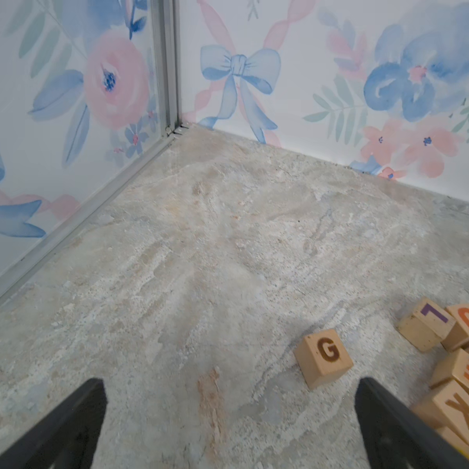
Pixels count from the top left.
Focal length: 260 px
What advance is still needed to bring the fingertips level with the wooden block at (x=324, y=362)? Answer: 3.0 in
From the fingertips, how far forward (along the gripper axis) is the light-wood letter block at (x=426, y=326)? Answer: 4.4 in
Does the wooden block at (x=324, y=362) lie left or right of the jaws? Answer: right
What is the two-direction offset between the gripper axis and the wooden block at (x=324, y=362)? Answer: right: 2.8 in, down: 3.2 in
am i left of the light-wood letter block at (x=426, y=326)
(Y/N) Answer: Y
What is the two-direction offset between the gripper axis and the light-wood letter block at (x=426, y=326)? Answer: right: 6.7 in, down: 3.1 in
